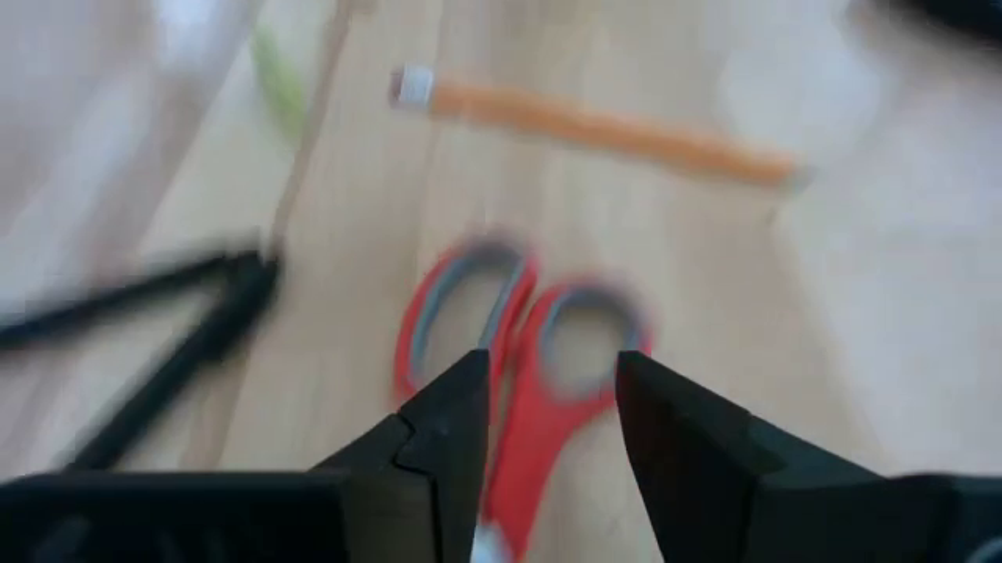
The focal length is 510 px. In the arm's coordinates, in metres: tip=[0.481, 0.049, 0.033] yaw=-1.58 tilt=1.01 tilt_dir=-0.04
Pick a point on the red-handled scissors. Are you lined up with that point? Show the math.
Red-handled scissors: at (548, 415)
Spot straight below the gripper: (534, 437)
Gap right in the picture ≈ 0.005 m
Gap up in the picture ≈ 0.007 m
Picture right, in the arm's axes = (cos(yaw), sin(yaw)) = (cos(-1.58), sin(-1.58)) = (-0.009, -1.000)
Picture up, in the arm's axes = (-sin(yaw), cos(yaw)) = (1.000, -0.009)
Move = gap right × picture right + gap up × picture up = 0.005 × (-0.009, -1.000) + 0.007 × (1.000, -0.009) = (0.007, -0.005) m
Target = tip + move = (0.481, 0.049) + (0.007, -0.005) = (0.488, 0.044) m
Distance to move = √(0.007² + (-0.005)²) = 0.009 m
Lined up (within 0.02 m)? 0.009 < 0.02, so yes
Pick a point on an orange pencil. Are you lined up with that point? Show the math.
Orange pencil: at (495, 107)
Spot straight below the gripper: (534, 437)
Gap right in the picture ≈ -0.013 m
Gap up in the picture ≈ 0.148 m
Picture right, in the arm's axes = (cos(yaw), sin(yaw)) = (cos(-1.58), sin(-1.58)) = (-0.009, -1.000)
Picture up, in the arm's axes = (-sin(yaw), cos(yaw)) = (1.000, -0.009)
Move = gap right × picture right + gap up × picture up = -0.013 × (-0.009, -1.000) + 0.148 × (1.000, -0.009) = (0.148, 0.012) m
Target = tip + move = (0.481, 0.049) + (0.148, 0.012) = (0.629, 0.061) m
Distance to move = √(0.148² + 0.012²) = 0.148 m
Lined up (within 0.02 m)? 0.148 ≥ 0.02, so no
